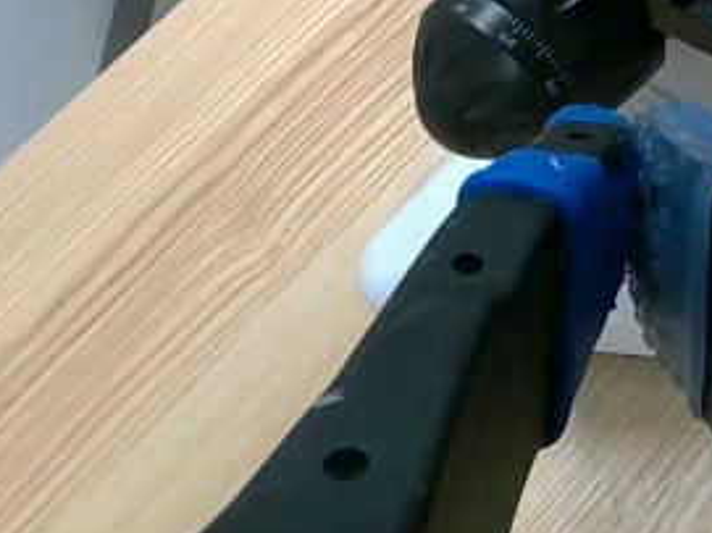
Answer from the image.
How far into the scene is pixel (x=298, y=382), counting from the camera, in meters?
About 0.372 meters from the camera.

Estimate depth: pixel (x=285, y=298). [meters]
The camera is 0.388 meters from pixel (x=285, y=298).

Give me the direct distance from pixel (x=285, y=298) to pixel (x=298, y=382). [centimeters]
Around 3.3 centimeters.

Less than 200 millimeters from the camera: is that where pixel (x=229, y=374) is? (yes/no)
no

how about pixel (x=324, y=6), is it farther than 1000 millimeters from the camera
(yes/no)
no

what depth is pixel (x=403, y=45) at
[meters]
About 0.418 meters from the camera.

